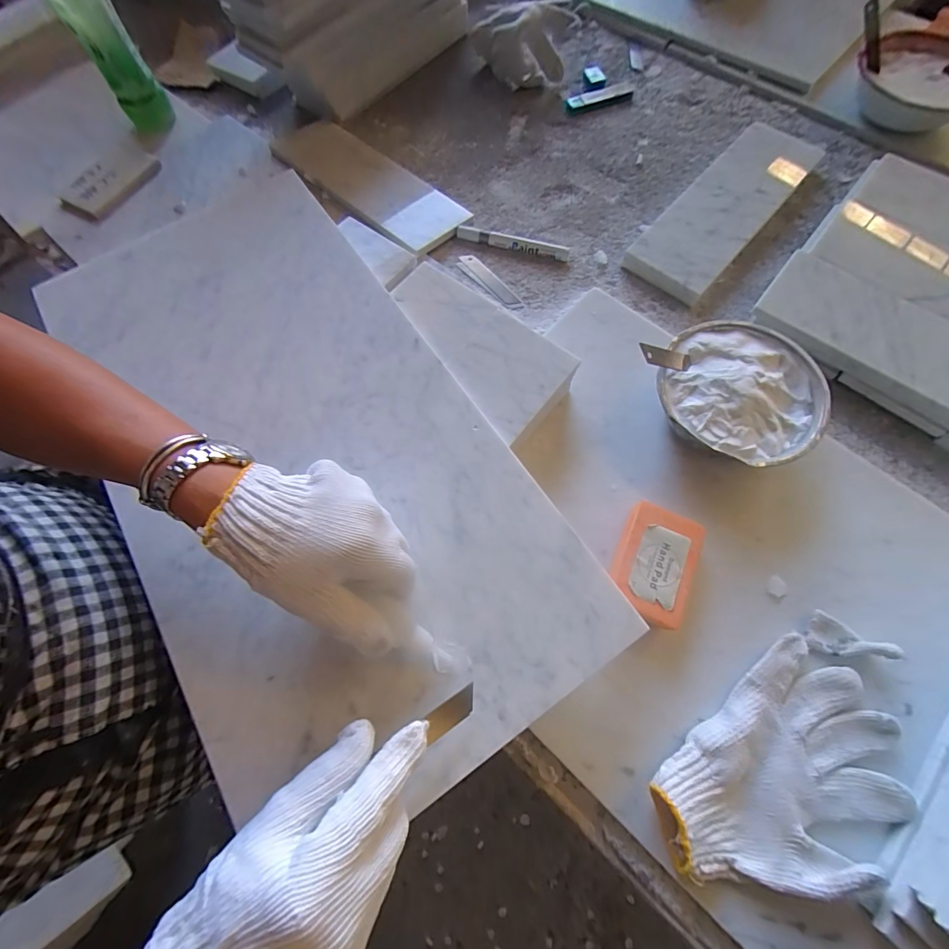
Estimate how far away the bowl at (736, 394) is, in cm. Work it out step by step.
Opposite edges: (657, 394), (830, 394)
True size across the view ≈ 16.5 cm
Size in pixels = 830 − 657 = 173 px
Focal length ≈ 400 px
Depth = focal length × true size ÷ size in pixels = 400 × 16.5 ÷ 173 = 38.2 cm
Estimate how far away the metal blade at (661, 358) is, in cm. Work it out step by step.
Opposite edges: (642, 353), (690, 364)
True size across the view ≈ 4.5 cm
Size in pixels = √((690 − 642)² + (364 − 353)²) = 49 px
Depth = focal length × true size ÷ size in pixels = 400 × 4.5 ÷ 49 = 36.7 cm
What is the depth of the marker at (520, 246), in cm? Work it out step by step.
Opposite edges: (456, 231), (569, 255)
True size across the view ≈ 14.3 cm
Size in pixels = √((569 − 456)² + (255 − 231)²) = 116 px
Depth = focal length × true size ÷ size in pixels = 400 × 14.3 ÷ 116 = 49.3 cm
